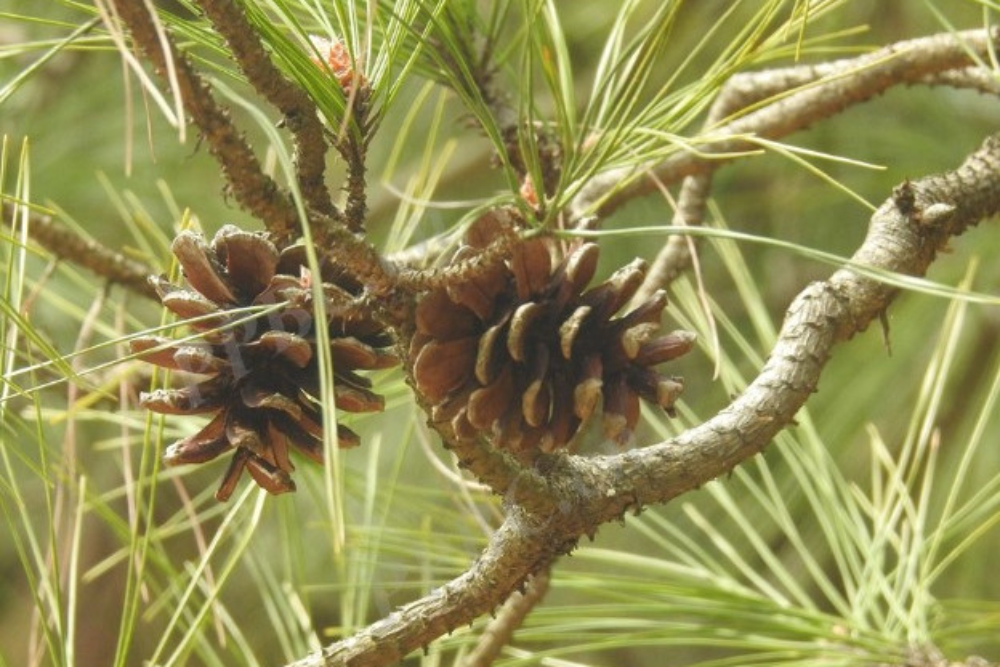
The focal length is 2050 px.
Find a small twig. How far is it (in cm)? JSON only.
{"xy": [354, 180], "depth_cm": 38.4}
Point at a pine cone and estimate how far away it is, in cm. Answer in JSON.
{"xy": [542, 348], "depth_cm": 40.9}
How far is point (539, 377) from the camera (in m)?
0.404
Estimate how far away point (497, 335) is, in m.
0.404
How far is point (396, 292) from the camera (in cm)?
38.7
